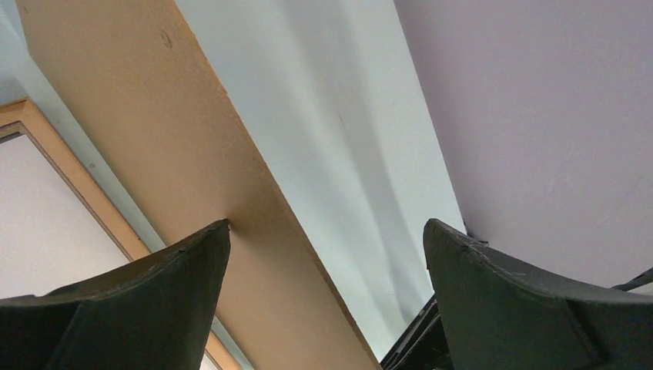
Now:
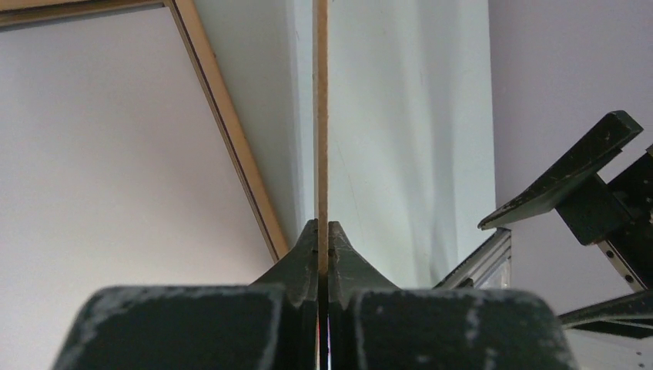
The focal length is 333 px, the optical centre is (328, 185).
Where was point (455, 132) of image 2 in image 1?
[392, 165]
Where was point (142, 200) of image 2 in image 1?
hidden
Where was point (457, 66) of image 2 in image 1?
[377, 102]
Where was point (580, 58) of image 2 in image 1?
[497, 68]
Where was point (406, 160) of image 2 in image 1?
[341, 209]
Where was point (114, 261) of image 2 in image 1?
out of view
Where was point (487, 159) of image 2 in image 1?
[437, 180]
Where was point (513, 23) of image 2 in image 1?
[428, 46]
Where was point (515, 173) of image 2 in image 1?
[471, 185]
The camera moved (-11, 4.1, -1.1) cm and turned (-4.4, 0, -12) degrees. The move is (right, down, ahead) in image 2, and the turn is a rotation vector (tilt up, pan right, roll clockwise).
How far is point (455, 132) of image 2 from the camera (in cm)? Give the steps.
Match in image 1: (392, 165)
Lens distortion: small
Without the rotation = (392, 165) rotated by (4.4, 0, 12) degrees = (398, 153)
Disparity in x = 398 − 455 = -57 px
Pixels from centre = 398 − 328 = 70 px
Depth = (focal length × move right − pixels from centre × move ahead) / disparity = (333 × (-11) − 70 × (-1.1)) / (-57) = (-3663 − (-77)) / (-57) = -3586 / (-57) = 62.9 cm
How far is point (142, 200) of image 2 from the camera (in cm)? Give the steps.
Match in image 1: hidden, so can't triangulate
Depth ≈ 29.3 cm
